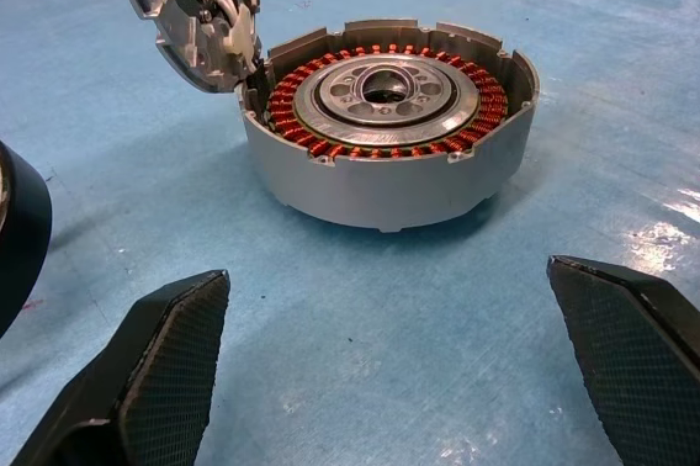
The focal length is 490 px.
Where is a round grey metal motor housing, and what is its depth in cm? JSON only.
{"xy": [387, 192], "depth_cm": 13.1}
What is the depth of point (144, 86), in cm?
23.0
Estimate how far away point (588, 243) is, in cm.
14.8
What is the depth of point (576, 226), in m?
0.154
